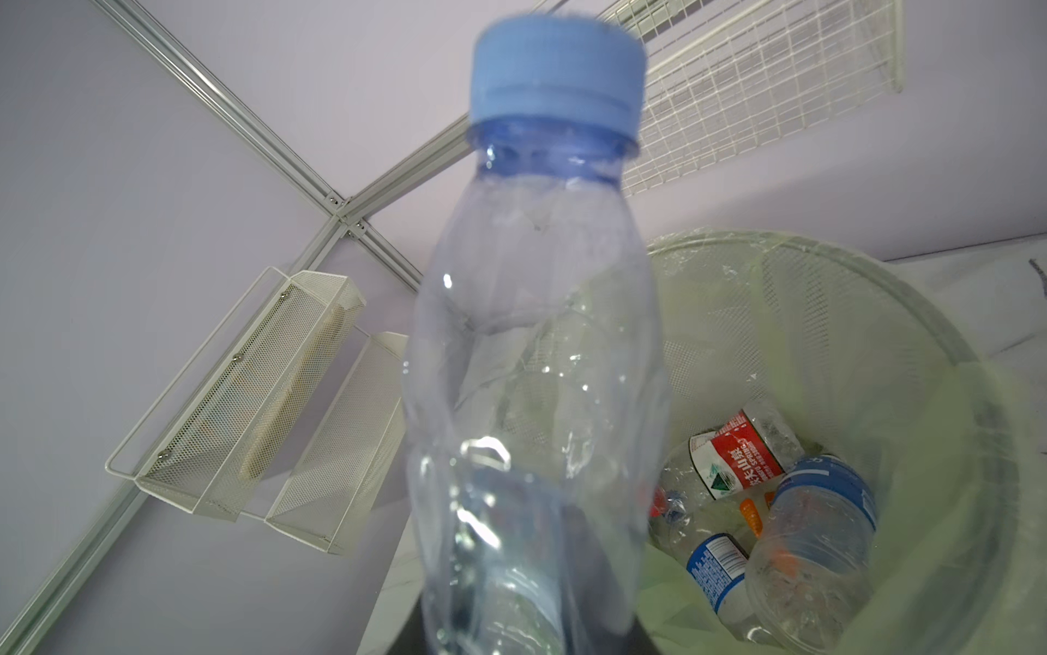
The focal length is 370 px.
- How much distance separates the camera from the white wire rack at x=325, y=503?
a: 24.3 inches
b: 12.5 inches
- a
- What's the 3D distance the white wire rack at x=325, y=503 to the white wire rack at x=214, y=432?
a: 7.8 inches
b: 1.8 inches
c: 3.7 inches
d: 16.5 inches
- a
